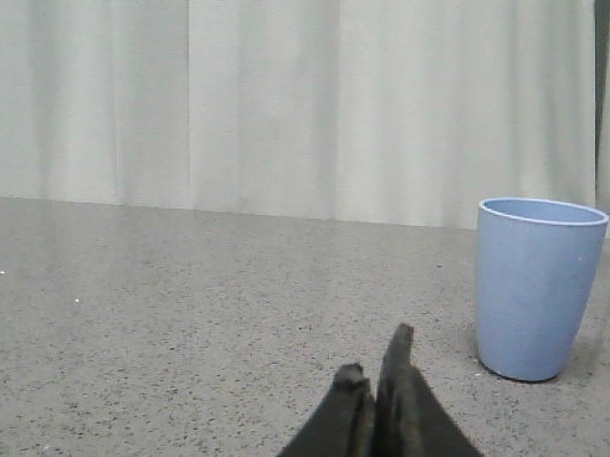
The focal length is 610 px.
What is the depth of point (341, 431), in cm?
9.1
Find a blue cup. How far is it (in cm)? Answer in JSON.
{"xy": [539, 245], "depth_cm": 35.0}
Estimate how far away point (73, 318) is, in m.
0.435
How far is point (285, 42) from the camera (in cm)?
72.8
